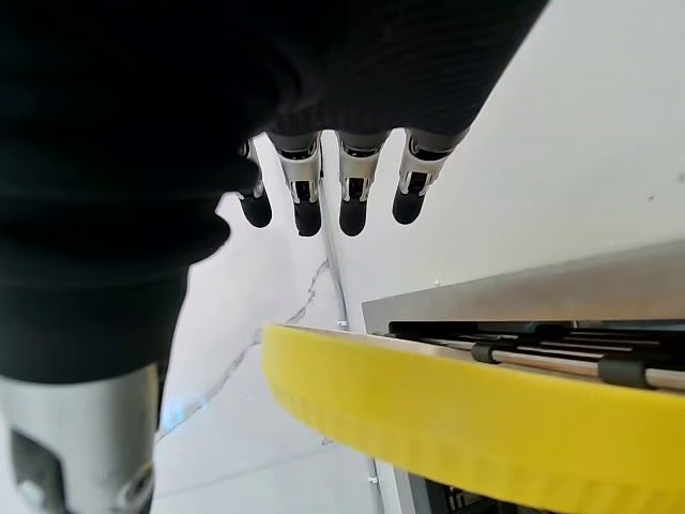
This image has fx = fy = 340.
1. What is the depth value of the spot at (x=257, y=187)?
Somewhere near 13.0 centimetres.
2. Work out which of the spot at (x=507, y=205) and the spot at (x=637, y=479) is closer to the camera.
The spot at (x=637, y=479) is the nearer one.
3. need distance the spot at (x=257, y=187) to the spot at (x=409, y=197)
It's about 6.4 centimetres.
